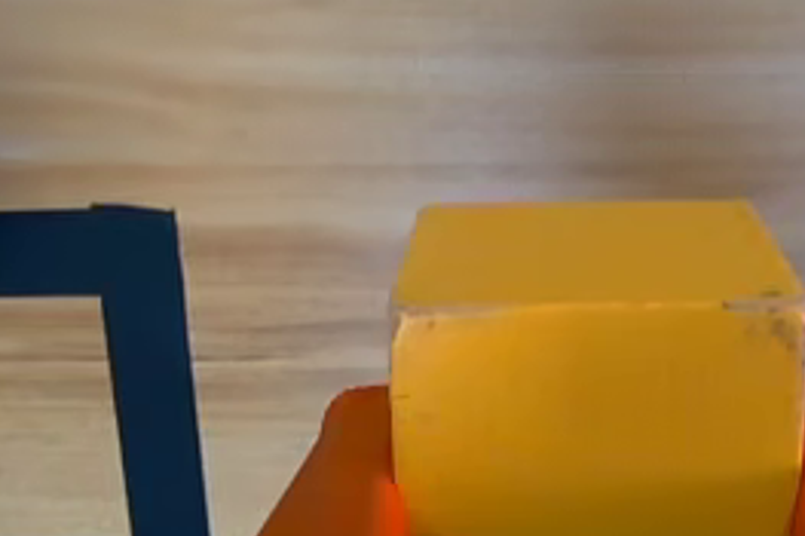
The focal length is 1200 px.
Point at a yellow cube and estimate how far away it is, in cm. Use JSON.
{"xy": [595, 359], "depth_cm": 11.8}
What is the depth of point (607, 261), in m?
0.128
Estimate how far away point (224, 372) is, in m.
0.274
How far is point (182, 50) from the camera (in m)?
0.253
